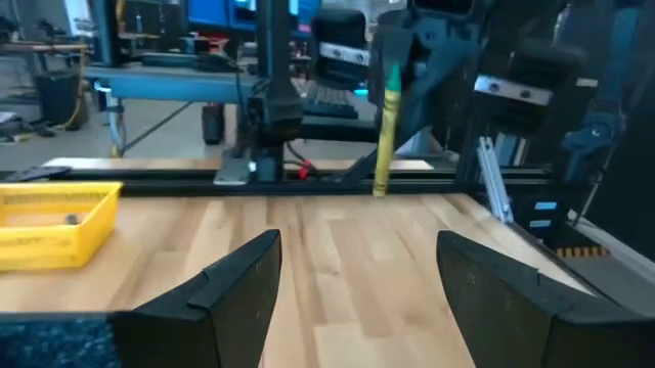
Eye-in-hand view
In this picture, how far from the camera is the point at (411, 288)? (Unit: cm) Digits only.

35.7

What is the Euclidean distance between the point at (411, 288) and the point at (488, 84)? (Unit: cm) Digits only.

22.4

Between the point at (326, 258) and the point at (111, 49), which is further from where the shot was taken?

point at (111, 49)

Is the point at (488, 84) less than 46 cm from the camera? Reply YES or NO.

YES

